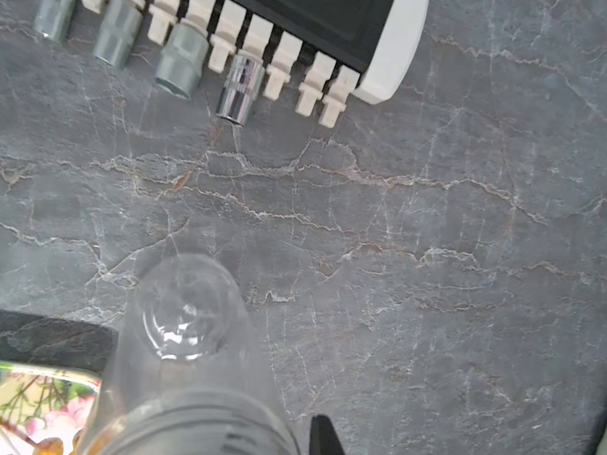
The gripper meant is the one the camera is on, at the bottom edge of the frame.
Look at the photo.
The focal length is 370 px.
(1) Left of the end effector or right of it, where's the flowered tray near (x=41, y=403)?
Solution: From what I can see, left.
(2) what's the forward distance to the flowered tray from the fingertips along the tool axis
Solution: Something like 5.7 centimeters.
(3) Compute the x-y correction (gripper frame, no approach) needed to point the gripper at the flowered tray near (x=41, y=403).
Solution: It's 10.9 centimeters left and 5.0 centimeters down in the gripper's frame.
